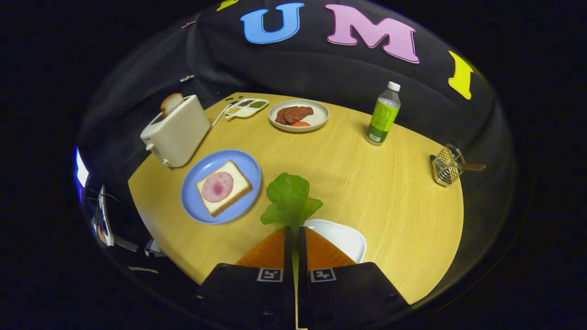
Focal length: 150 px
The camera is separated from the condiment tray located at column 246, row 108 by 53.7 centimeters.
The camera sees the green-labelled bottle located at column 383, row 114 at a depth of 31.3 centimeters.
The range from the camera to the white tray located at column 344, row 237 is 24.1 centimeters.
Looking through the camera, the round wooden table located at column 390, row 197 is about 29.4 centimeters away.
